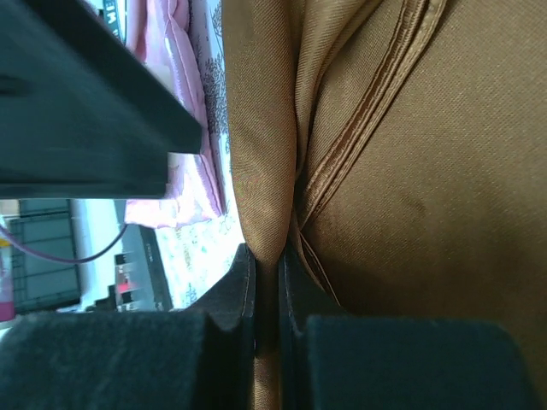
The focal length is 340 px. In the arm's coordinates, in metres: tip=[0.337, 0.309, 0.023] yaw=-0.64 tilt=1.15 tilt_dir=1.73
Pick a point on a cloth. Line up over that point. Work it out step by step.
Cloth: at (410, 171)
Where the gripper would land: (286, 249)
Gap right in the picture: about 0.064 m
Gap up in the picture: about 0.040 m
Picture right, in the arm's axes = (cos(yaw), sin(yaw)) = (cos(-0.64), sin(-0.64)) = (0.802, -0.597)
Picture up, in the arm's axes = (-sin(yaw), cos(yaw)) = (0.597, 0.802)
Move = gap right * picture right + gap up * picture up = 0.064 * (0.802, -0.597) + 0.040 * (0.597, 0.802) = (0.075, -0.006) m
Goal = tip + move = (0.337, 0.309) + (0.075, -0.006) = (0.412, 0.303) m
Length of the move = sqrt(0.075^2 + (-0.006)^2) = 0.075 m
Lined up to begin with (within 0.02 m)? 0.075 >= 0.02, so no
